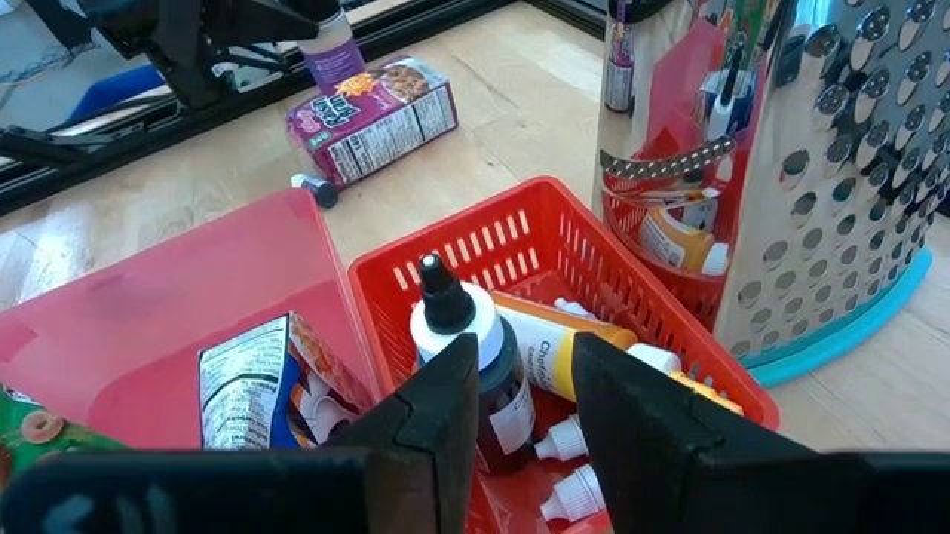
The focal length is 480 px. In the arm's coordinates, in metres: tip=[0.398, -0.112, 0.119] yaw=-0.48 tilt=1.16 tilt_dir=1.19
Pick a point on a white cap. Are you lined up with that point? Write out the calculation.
White cap: pixel (575, 502)
Spot straight below the gripper: (562, 501)
Gap right in the picture ≈ 0.005 m
Gap up in the picture ≈ -0.001 m
Picture right, in the arm's axes = (cos(yaw), sin(yaw)) = (cos(-0.48), sin(-0.48)) = (0.887, -0.462)
Picture up, in the arm's axes = (-sin(yaw), cos(yaw)) = (0.462, 0.887)
Move = gap right * picture right + gap up * picture up = 0.005 * (0.887, -0.462) + (-0.001) * (0.462, 0.887) = (0.004, -0.003) m
New position = tip + move = (0.398, -0.112) + (0.004, -0.003) = (0.402, -0.115) m
Length of the move = sqrt(0.004^2 + (-0.003)^2) = 0.005 m
Lined up (within 0.02 m)? 0.005 < 0.02, so yes
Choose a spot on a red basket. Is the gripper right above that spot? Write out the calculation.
Red basket: pixel (526, 244)
Spot straight below the gripper: (562, 501)
Gap right in the picture ≈ -0.002 m
Gap up in the picture ≈ 0.124 m
Picture right, in the arm's axes = (cos(yaw), sin(yaw)) = (cos(-0.48), sin(-0.48)) = (0.887, -0.462)
Picture up, in the arm's axes = (-sin(yaw), cos(yaw)) = (0.462, 0.887)
Move = gap right * picture right + gap up * picture up = -0.002 * (0.887, -0.462) + 0.124 * (0.462, 0.887) = (0.056, 0.111) m
New position = tip + move = (0.398, -0.112) + (0.056, 0.111) = (0.454, -0.001) m
Length of the move = sqrt(0.056^2 + 0.111^2) = 0.124 m
Lined up (within 0.02 m)? 0.124 >= 0.02, so no
